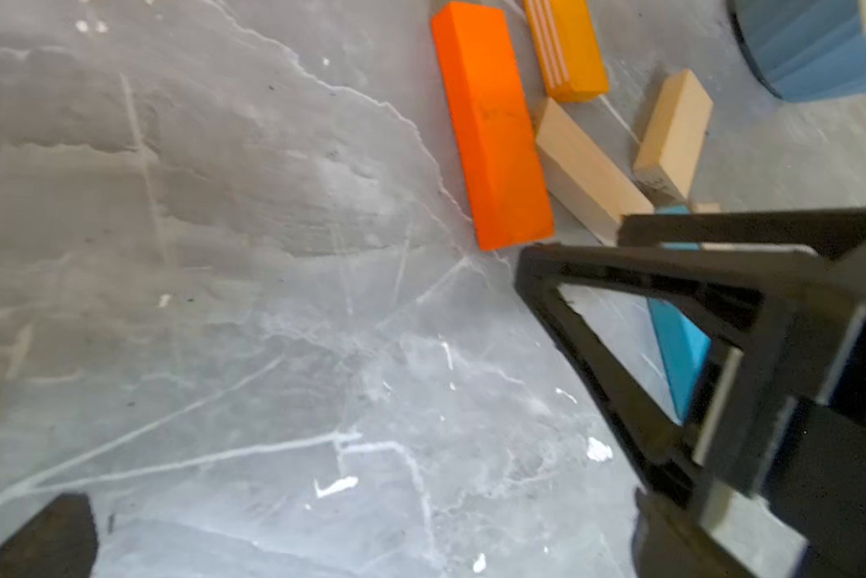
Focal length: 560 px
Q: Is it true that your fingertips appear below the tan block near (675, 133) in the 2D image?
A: yes
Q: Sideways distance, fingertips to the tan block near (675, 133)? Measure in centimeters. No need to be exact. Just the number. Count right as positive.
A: 16
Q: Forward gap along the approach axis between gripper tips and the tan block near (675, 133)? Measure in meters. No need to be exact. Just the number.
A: 0.20
